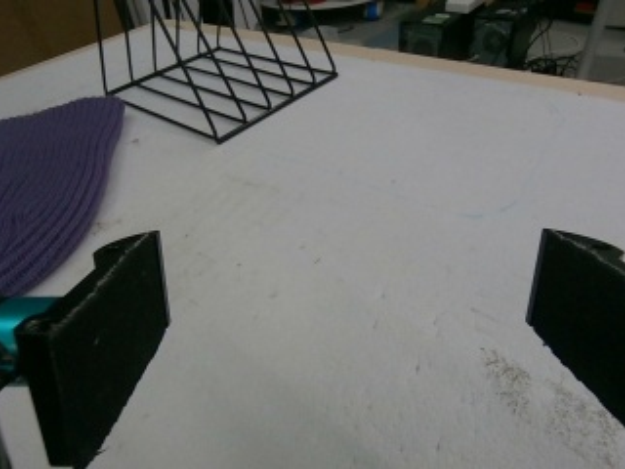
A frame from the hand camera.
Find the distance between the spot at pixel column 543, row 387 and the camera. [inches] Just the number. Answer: 6.9
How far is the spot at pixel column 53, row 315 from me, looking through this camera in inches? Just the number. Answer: 2.6
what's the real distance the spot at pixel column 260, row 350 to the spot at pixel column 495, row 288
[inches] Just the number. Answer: 4.7
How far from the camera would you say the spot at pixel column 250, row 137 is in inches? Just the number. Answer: 13.8
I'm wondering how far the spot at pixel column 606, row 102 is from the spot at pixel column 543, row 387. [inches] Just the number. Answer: 11.0
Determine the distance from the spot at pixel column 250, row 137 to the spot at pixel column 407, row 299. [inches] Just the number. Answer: 8.0
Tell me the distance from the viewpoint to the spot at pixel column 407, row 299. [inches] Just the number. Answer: 8.4
